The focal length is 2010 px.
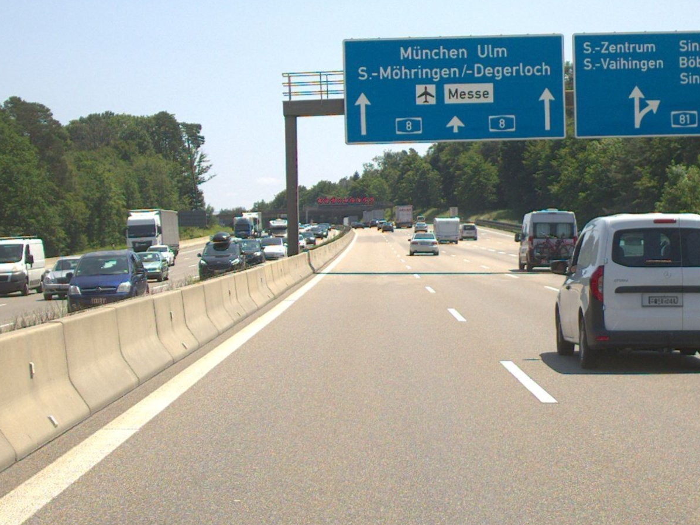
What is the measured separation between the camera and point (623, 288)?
843 inches

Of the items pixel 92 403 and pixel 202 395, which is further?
pixel 202 395

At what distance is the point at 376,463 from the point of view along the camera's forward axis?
13.5 meters

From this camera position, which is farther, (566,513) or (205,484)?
(205,484)

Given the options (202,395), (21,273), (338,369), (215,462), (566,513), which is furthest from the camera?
(21,273)

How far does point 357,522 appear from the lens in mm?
10582

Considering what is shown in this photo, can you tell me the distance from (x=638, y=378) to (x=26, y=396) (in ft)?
29.0

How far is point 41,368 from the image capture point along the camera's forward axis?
14934 mm

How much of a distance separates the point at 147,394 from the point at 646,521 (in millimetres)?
8885

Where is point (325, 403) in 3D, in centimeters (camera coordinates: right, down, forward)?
(-22, 126, 1804)

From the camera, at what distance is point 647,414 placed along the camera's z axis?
17.0 m

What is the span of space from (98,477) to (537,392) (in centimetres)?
748

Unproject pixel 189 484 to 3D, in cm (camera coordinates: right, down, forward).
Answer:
(-98, 135, 1225)

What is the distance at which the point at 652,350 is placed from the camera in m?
21.3

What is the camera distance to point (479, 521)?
10.7 meters

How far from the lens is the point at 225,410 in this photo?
1740 cm

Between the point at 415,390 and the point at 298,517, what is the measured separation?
8.87m

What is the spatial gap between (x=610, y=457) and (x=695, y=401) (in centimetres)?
483

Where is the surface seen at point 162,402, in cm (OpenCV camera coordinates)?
(-169, 126, 1814)

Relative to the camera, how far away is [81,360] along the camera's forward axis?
55.6 ft

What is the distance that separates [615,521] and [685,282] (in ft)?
35.8

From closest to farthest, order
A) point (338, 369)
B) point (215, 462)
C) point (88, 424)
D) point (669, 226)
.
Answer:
point (215, 462) < point (88, 424) < point (669, 226) < point (338, 369)

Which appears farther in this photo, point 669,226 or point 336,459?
point 669,226
